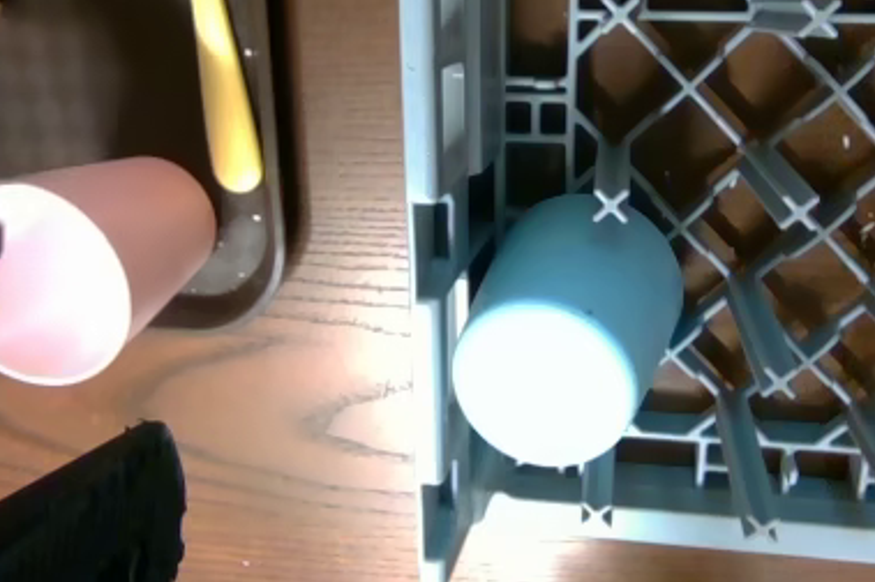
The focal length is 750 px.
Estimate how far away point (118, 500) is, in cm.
8.3
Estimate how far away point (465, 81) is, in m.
0.243
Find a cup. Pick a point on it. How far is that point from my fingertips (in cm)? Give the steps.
Where the fingertips would meet: pixel (515, 484), depth ≈ 9.5 cm
Cup: pixel (105, 222), depth ≈ 25.5 cm
Forward = object depth − fingertip depth = 25.5 − 9.5 = 16.0 cm
Right of the fingertips ≈ -14.1 cm
Down from the fingertips ≈ -3.0 cm
Straight-line distance = √(forward² + right² + down²) = √(16.0² + (-14.1)² + (-3.0)²) = 21.5 cm
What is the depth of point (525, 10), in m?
0.289
